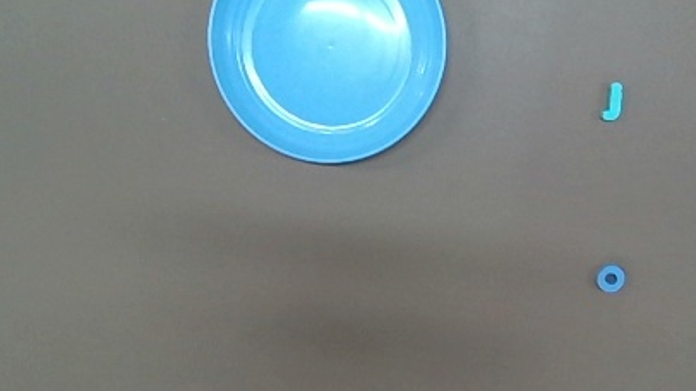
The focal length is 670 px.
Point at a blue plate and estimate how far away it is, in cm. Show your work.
Location: (326, 18)
Opposite edges: (210, 41), (444, 41)
Apparent size = 444 - 210 = 234 px
Actual size ≈ 19.6 cm
Distance = focal length × actual size / apparent size = 670 × 19.6 / 234 = 56.1 cm
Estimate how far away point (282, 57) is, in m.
0.57
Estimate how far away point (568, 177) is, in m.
0.59
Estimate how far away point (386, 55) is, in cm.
57.0
